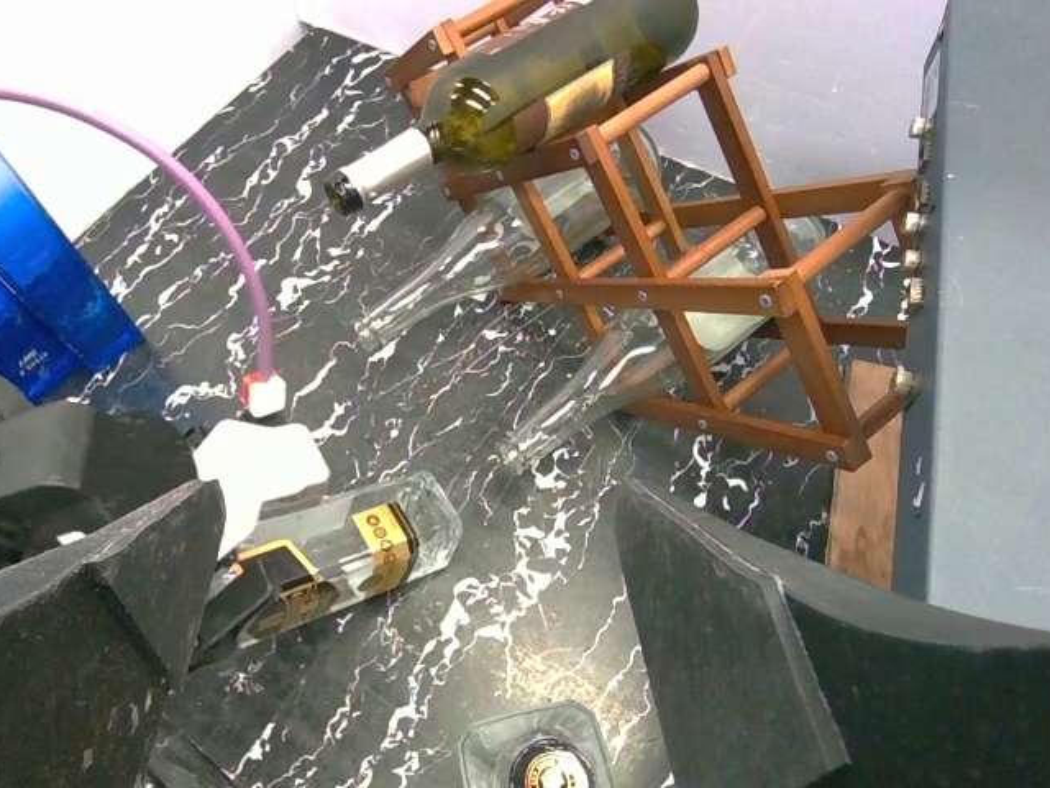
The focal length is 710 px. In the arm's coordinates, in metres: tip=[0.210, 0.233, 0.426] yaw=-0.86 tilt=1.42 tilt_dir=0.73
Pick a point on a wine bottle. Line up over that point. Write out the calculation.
Wine bottle: pixel (630, 370)
Spot straight below the gripper: (488, 730)
Gap right in the image ~ 0.123 m
Gap up in the image ~ 0.230 m
Image right, in the arm's axes = (cos(yaw), sin(yaw)) = (cos(-0.86), sin(-0.86)) = (0.652, -0.758)
Image up, in the arm's axes = (-sin(yaw), cos(yaw)) = (0.758, 0.652)
Move = gap right * image right + gap up * image up = 0.123 * (0.652, -0.758) + 0.230 * (0.758, 0.652) = (0.255, 0.057) m
New position = tip + move = (0.210, 0.233) + (0.255, 0.057) = (0.465, 0.290) m
Distance to move = sqrt(0.255**2 + 0.057**2) = 0.261 m
Already lined up (within 0.02 m)? 0.261 >= 0.02, so no
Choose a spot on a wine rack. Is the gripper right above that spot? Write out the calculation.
Wine rack: pixel (663, 291)
Spot straight below the gripper: (488, 730)
Gap right in the image ~ 0.132 m
Gap up in the image ~ 0.232 m
Image right, in the arm's axes = (cos(yaw), sin(yaw)) = (cos(-0.86), sin(-0.86)) = (0.652, -0.758)
Image up, in the arm's axes = (-sin(yaw), cos(yaw)) = (0.758, 0.652)
Move = gap right * image right + gap up * image up = 0.132 * (0.652, -0.758) + 0.232 * (0.758, 0.652) = (0.262, 0.051) m
New position = tip + move = (0.210, 0.233) + (0.262, 0.051) = (0.472, 0.284) m
Distance to move = sqrt(0.262**2 + 0.051**2) = 0.267 m
Lined up (within 0.02 m)? 0.267 >= 0.02, so no
